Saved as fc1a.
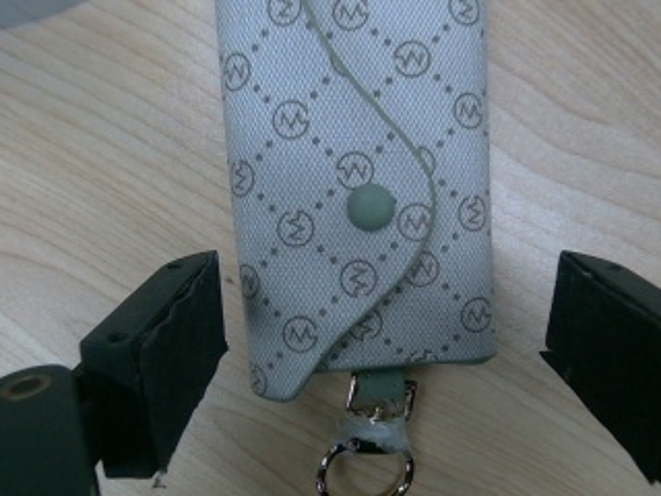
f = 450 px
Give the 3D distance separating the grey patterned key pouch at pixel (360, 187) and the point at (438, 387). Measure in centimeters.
6.6 centimeters

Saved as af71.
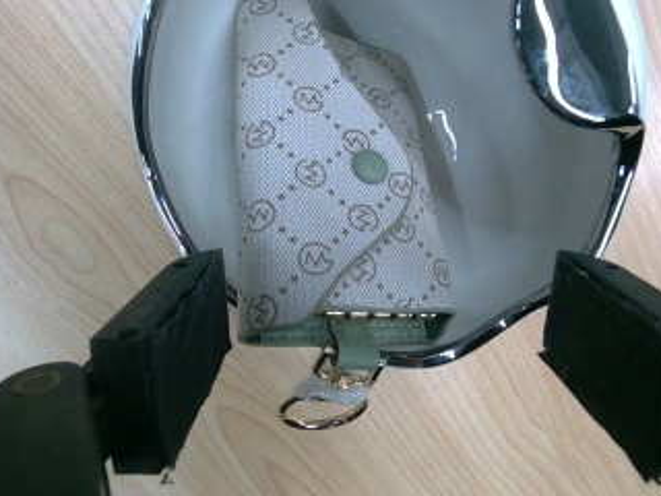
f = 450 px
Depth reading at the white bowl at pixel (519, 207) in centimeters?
14.1 centimeters

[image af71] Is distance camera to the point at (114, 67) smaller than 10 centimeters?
no

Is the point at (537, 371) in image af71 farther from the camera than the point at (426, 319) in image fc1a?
yes

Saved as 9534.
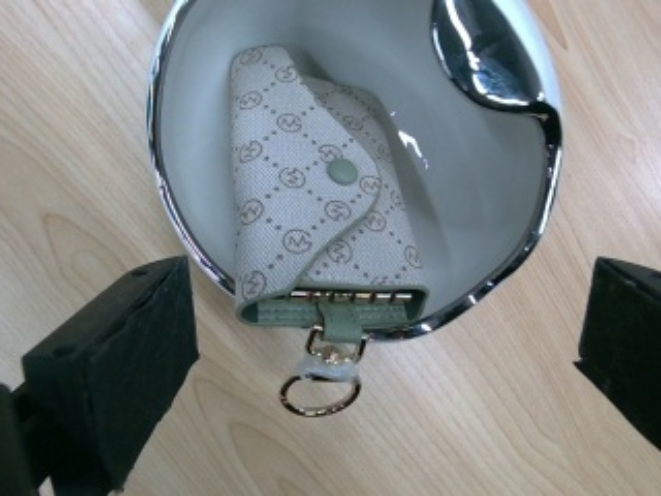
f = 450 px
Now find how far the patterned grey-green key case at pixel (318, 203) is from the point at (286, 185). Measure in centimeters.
1.2 centimeters

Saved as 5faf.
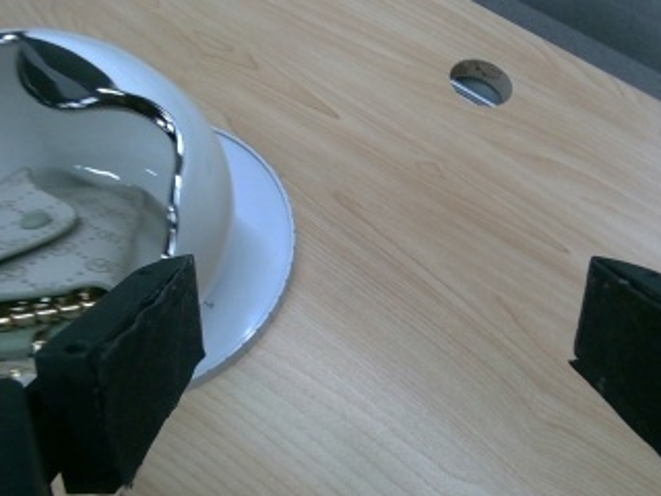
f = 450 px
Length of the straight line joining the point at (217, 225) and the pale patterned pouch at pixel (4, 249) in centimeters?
7.0 centimeters

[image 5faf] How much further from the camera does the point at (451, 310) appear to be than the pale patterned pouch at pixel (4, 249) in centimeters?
9.7 centimeters

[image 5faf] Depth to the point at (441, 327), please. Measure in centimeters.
24.7 centimeters

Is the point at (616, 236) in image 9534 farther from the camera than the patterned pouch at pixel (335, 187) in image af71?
yes

